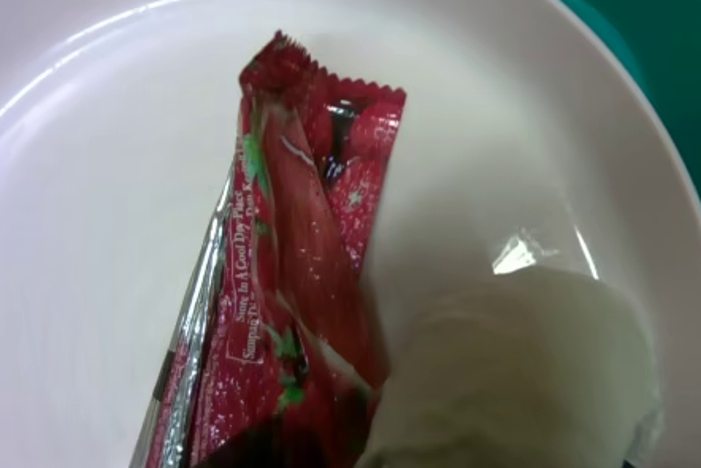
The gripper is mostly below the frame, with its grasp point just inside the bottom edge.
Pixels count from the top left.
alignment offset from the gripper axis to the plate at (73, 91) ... left: 0.075m, then up: 0.060m
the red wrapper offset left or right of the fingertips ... left: 0.021m
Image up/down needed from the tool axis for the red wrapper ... up
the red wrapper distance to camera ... 0.090m
